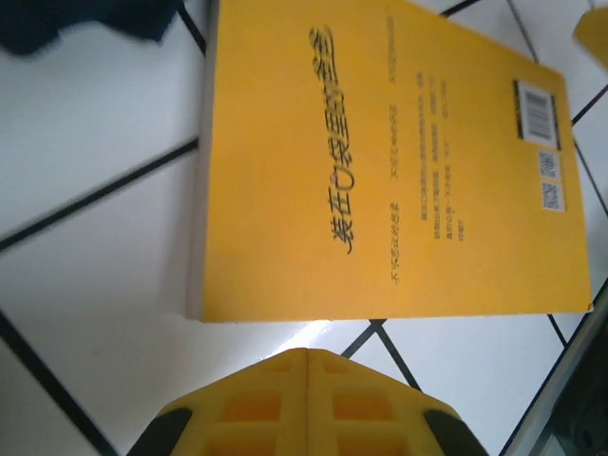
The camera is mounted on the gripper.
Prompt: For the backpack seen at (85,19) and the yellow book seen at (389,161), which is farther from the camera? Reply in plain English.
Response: Measured from the camera, the farther of the backpack seen at (85,19) and the yellow book seen at (389,161) is the yellow book.

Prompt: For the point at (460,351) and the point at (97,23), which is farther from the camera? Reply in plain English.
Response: Measured from the camera, the farther of the point at (460,351) and the point at (97,23) is the point at (460,351).

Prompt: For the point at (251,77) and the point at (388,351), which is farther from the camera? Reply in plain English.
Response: Measured from the camera, the farther of the point at (251,77) and the point at (388,351) is the point at (388,351).

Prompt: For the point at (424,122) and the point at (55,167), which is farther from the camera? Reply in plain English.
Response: Measured from the camera, the farther of the point at (424,122) and the point at (55,167) is the point at (424,122).

